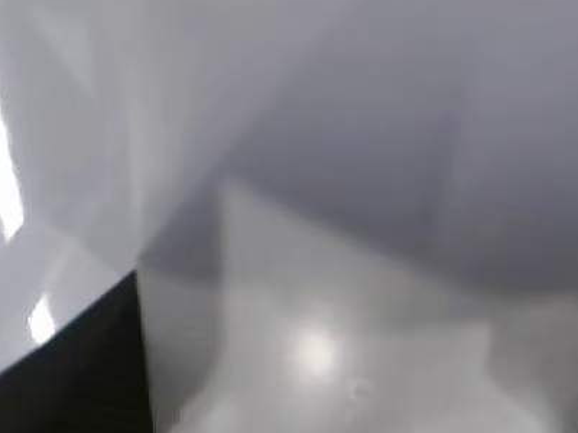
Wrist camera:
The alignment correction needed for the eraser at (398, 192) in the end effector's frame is 0.4 cm to the right and 3.3 cm up.
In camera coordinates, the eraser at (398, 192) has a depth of 8.6 cm.
